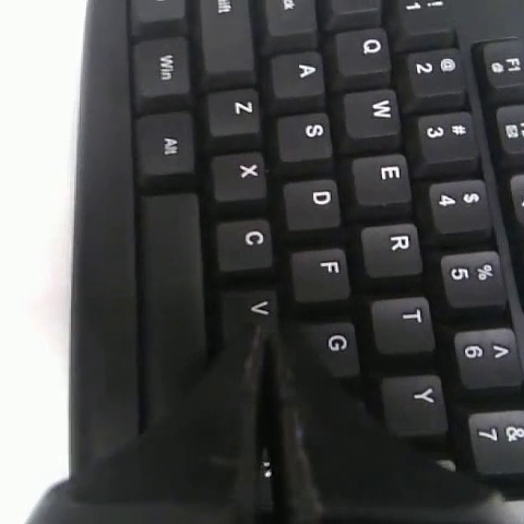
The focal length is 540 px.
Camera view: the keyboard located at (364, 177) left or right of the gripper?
right
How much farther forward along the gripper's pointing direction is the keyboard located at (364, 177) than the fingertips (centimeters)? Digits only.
4.0
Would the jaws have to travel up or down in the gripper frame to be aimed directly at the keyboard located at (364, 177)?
up
